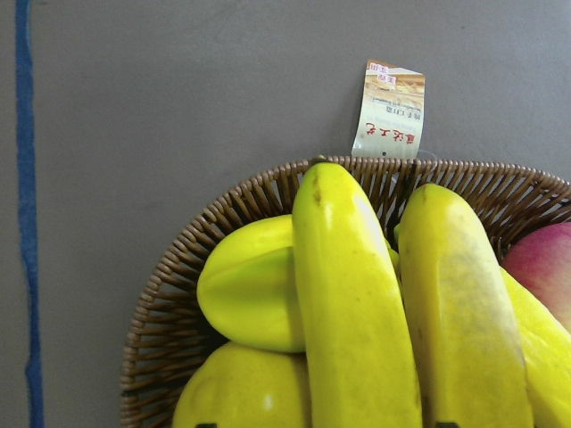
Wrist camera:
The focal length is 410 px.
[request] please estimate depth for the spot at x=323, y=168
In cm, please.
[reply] 16.9 centimeters
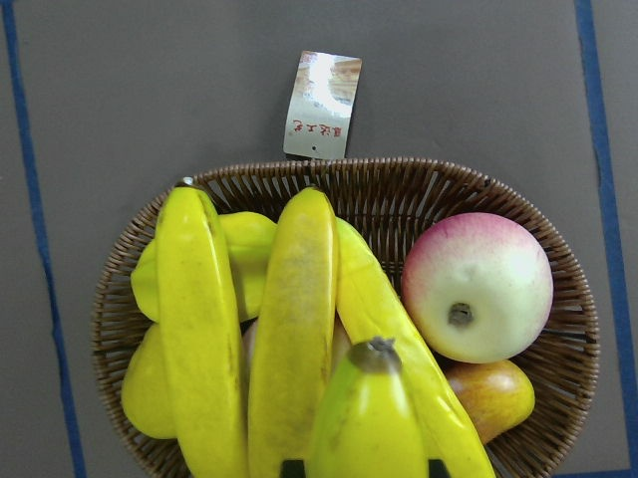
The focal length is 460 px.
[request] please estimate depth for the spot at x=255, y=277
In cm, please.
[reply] 26.5 centimeters
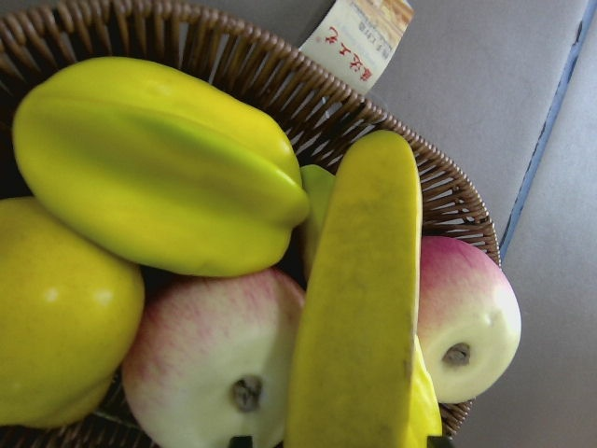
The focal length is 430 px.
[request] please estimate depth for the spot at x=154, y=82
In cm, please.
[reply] 14.1 centimeters
